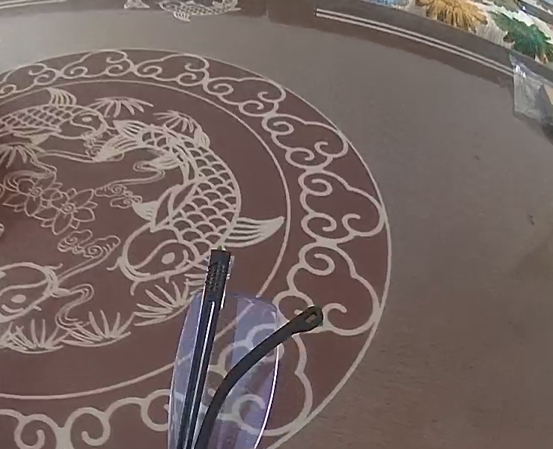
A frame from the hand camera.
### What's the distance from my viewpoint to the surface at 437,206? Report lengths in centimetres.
26.9 centimetres.

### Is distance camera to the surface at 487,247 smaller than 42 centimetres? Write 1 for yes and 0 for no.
1

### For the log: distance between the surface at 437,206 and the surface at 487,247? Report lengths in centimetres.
3.8 centimetres.

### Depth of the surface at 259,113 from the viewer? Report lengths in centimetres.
30.1 centimetres.

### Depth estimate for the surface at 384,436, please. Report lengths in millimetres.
178 millimetres.

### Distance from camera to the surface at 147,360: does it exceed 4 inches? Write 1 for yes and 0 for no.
1

